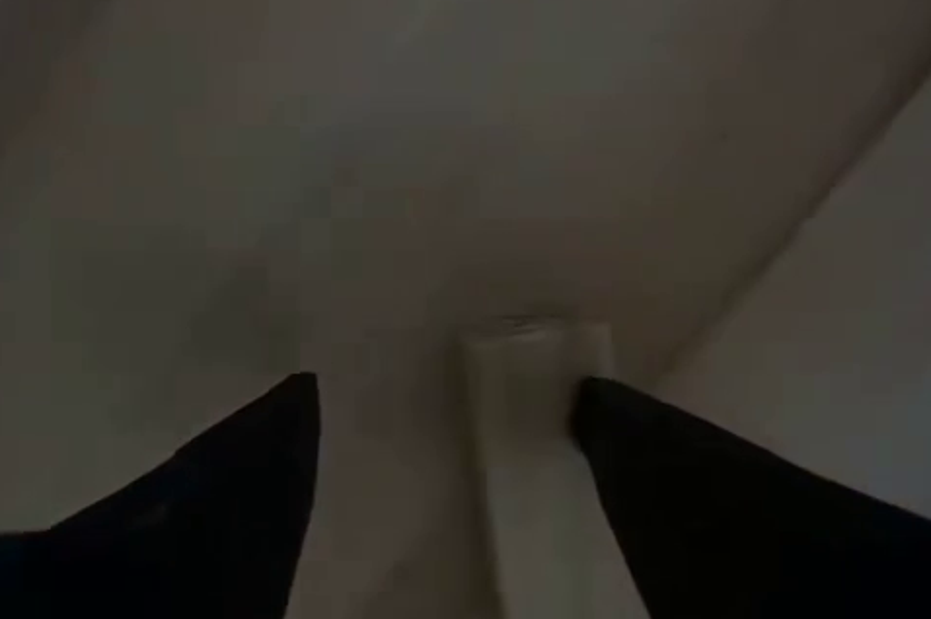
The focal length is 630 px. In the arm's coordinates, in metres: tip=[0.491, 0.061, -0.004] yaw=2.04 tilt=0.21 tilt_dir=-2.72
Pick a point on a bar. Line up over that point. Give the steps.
Bar: at (528, 464)
Where the gripper would land: (455, 398)
Gap right in the image: about 0.012 m
Gap up in the image: about -0.009 m
Image right, in the arm's axes = (cos(yaw), sin(yaw)) = (cos(2.04), sin(2.04)) = (-0.452, 0.892)
Image up, in the arm's axes = (-sin(yaw), cos(yaw)) = (-0.892, -0.452)
Move = gap right * image right + gap up * image up = 0.012 * (-0.452, 0.892) + (-0.009) * (-0.892, -0.452) = (0.003, 0.015) m
New position = tip + move = (0.491, 0.061) + (0.003, 0.015) = (0.494, 0.076) m
Distance to move = sqrt(0.003^2 + 0.015^2) = 0.015 m
Lined up before the move (within 0.02 m)? 0.015 < 0.02, so yes
